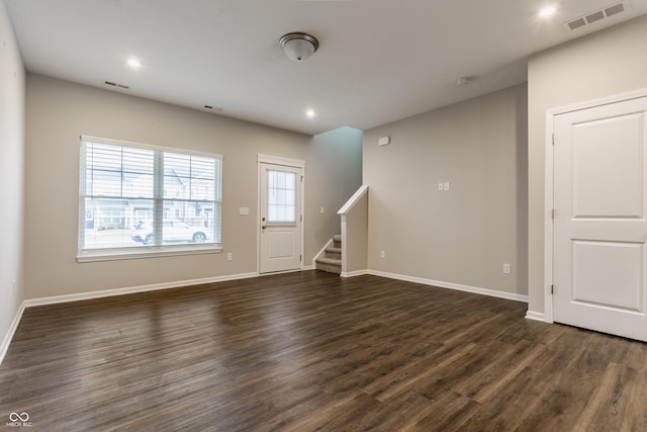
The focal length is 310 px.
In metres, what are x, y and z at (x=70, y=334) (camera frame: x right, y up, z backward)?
(-2.23, -1.04, -2.73)

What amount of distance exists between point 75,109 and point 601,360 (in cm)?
585

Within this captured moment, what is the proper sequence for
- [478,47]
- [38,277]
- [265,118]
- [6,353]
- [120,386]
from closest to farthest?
[120,386], [6,353], [478,47], [38,277], [265,118]

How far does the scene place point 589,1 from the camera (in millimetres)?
2387

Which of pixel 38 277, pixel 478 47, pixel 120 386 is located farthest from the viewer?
pixel 38 277

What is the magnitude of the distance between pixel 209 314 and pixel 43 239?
88.7 inches

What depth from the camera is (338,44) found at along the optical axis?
3.00 meters

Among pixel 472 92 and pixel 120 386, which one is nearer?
pixel 120 386

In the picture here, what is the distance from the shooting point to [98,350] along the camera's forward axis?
2410 mm

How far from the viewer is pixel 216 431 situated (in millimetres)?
1480

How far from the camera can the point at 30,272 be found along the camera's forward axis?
3582mm

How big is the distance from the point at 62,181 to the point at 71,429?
11.0ft

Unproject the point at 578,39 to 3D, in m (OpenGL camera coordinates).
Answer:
(2.37, 1.63, -2.88)

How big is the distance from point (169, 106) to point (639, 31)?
5.32 m

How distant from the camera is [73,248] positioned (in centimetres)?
384

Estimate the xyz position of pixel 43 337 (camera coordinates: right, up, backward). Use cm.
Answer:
(-239, -104, -265)

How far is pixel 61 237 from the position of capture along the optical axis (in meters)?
3.77

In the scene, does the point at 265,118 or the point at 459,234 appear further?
the point at 265,118

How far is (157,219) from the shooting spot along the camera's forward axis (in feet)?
14.7

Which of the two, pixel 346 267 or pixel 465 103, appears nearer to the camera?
pixel 465 103

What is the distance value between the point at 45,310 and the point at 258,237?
9.52 feet

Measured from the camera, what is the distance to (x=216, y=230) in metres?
5.06

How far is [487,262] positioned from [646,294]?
1659 mm
